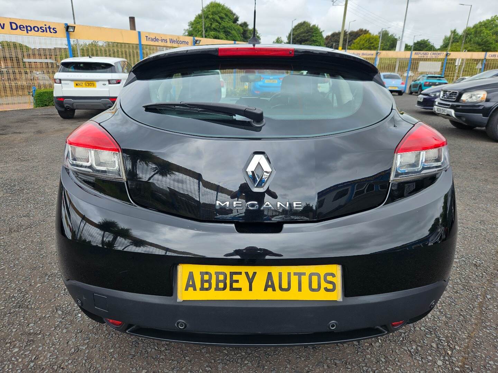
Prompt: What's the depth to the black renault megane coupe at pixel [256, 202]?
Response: 177.3 centimeters

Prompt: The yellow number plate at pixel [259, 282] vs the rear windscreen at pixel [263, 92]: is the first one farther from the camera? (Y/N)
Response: N

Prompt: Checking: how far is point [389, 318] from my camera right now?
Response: 183.1 centimeters

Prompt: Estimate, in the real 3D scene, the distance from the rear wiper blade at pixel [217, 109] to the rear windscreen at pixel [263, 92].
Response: 31.6 centimeters

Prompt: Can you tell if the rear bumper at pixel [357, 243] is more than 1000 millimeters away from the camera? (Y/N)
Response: Y

